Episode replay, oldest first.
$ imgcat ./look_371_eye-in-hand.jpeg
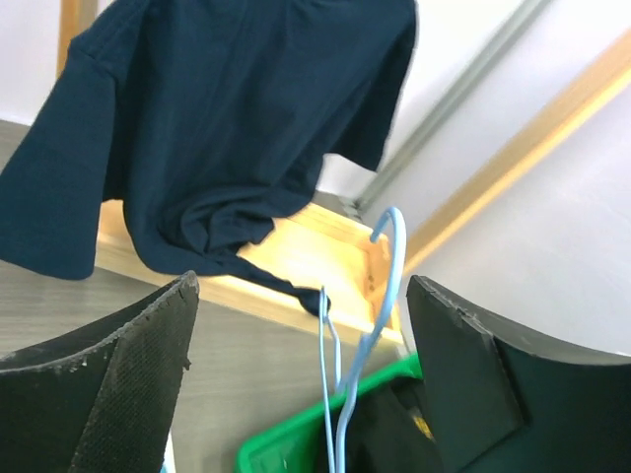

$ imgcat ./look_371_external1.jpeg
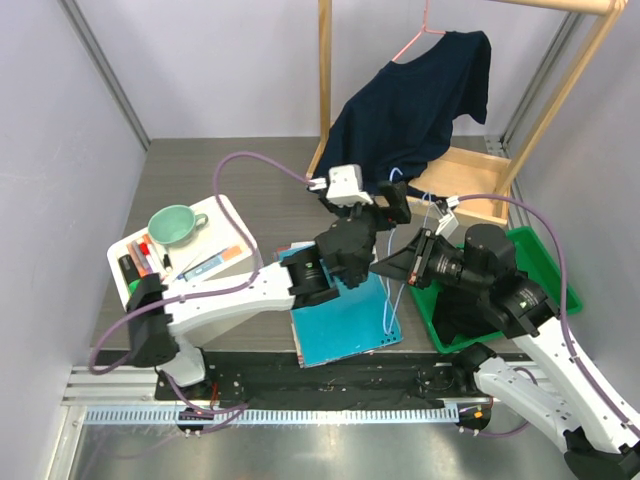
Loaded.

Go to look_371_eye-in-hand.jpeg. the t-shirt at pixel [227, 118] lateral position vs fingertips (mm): left: 91
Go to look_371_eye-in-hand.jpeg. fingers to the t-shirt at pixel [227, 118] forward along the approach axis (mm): 287
